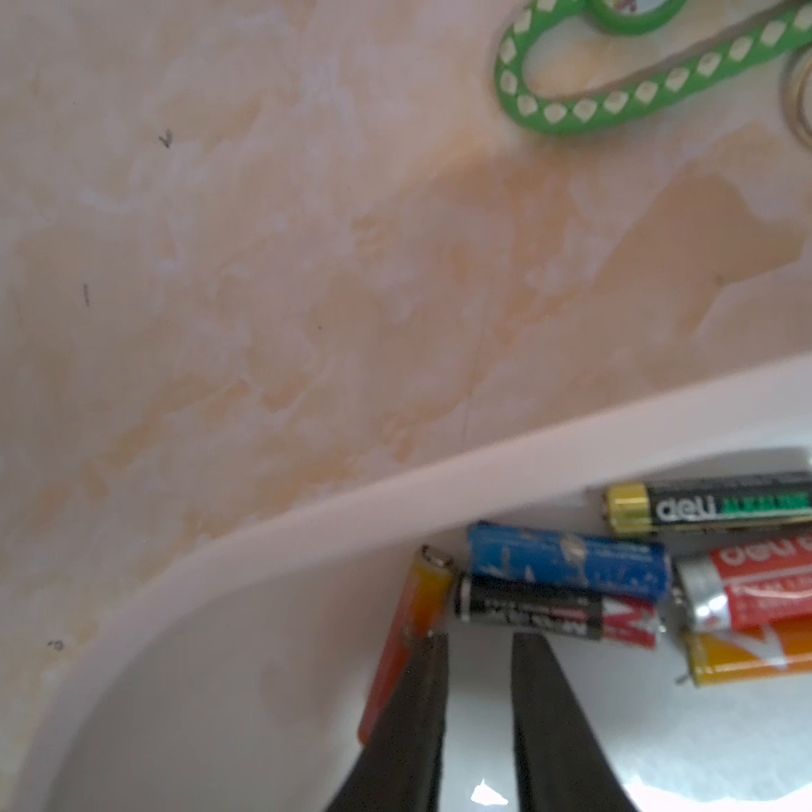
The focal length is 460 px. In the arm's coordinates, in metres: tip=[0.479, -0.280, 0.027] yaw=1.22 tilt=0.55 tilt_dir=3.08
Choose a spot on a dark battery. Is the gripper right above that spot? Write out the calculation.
Dark battery: at (579, 613)
Spot straight below the gripper: (484, 631)
Offset right in the image ≈ 0.023 m
Offset up in the image ≈ 0.008 m
Image right, in the arm's axes = (cos(yaw), sin(yaw)) = (cos(1.22), sin(1.22)) = (0.344, 0.939)
Image up, in the arm's axes = (-sin(yaw), cos(yaw)) = (-0.939, 0.344)
Move = offset right × image right + offset up × image up = 0.023 × (0.344, 0.939) + 0.008 × (-0.939, 0.344) = (0.000, 0.024) m
Target = tip + move = (0.479, -0.280) + (0.000, 0.024) = (0.479, -0.256) m
Distance to move = √(0.000² + 0.024²) = 0.024 m
Lined up (within 0.02 m)? 0.024 ≥ 0.02, so no
